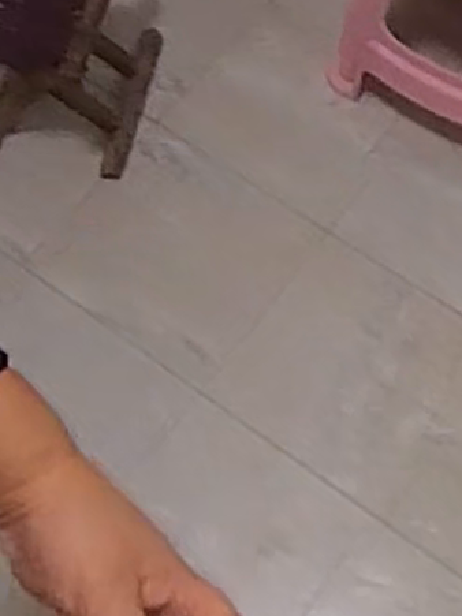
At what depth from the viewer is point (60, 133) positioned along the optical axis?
4.787 ft

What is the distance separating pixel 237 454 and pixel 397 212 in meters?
0.40

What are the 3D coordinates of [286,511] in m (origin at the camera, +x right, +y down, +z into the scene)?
(0.068, 0.243, 1.281)

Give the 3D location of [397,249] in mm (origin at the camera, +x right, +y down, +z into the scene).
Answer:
(227, -80, 1402)

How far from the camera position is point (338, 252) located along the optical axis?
1418 mm

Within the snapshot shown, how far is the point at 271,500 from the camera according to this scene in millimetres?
1288

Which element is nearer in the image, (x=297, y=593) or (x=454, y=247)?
(x=297, y=593)

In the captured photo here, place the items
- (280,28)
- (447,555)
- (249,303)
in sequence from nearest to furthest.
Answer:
(447,555), (249,303), (280,28)

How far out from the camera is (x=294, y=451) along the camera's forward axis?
1.31 metres

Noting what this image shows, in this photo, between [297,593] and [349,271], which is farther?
[349,271]

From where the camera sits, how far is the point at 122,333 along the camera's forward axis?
1.40m

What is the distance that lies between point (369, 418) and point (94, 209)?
477 mm

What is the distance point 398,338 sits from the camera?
136.1 cm

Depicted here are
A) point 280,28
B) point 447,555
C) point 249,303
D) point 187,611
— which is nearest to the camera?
point 187,611

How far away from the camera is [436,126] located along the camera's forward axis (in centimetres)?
140.3

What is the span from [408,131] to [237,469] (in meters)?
0.53

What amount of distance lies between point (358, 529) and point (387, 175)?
0.49 m

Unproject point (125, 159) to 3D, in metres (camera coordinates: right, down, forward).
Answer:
(-0.149, -0.209, 1.451)

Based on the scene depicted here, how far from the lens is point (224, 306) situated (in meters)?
1.40

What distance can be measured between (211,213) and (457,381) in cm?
40.9

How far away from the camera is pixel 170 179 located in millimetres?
1466

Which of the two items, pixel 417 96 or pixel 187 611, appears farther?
pixel 417 96

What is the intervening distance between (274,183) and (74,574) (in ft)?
3.44
